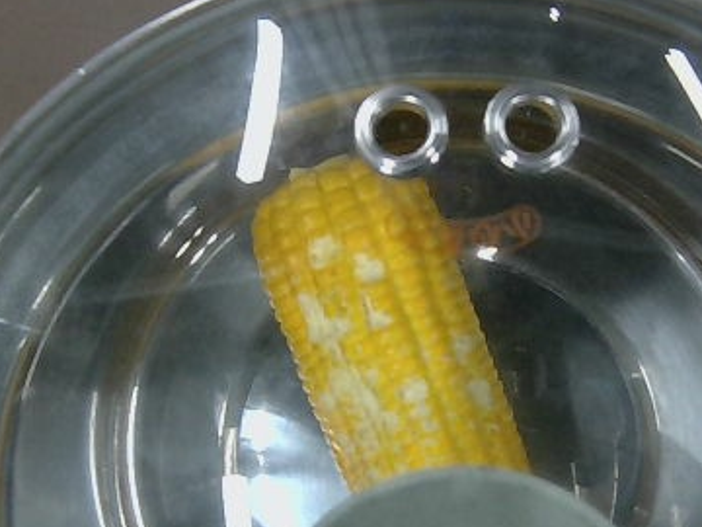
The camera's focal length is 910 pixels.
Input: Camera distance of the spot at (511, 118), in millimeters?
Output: ~215 millimeters
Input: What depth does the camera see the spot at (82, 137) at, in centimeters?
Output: ~19.7 centimeters
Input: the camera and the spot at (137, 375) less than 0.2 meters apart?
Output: no
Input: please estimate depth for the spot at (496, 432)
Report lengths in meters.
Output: ~0.229 meters
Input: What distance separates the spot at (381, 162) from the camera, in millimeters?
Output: ~220 millimeters
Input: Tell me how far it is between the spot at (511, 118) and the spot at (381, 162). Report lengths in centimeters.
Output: ~3.3 centimeters
